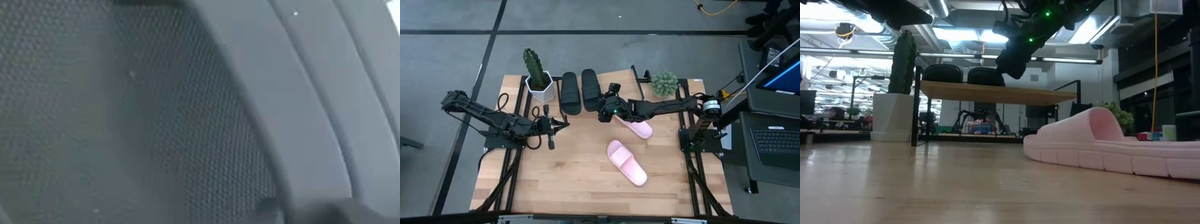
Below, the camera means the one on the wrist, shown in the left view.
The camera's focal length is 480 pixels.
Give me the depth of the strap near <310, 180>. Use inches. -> approximately 4.3 inches
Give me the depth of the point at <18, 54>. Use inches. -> approximately 4.0 inches
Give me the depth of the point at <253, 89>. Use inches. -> approximately 4.3 inches
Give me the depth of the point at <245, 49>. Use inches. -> approximately 4.4 inches
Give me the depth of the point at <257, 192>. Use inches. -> approximately 4.2 inches
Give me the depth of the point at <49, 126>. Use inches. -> approximately 3.8 inches
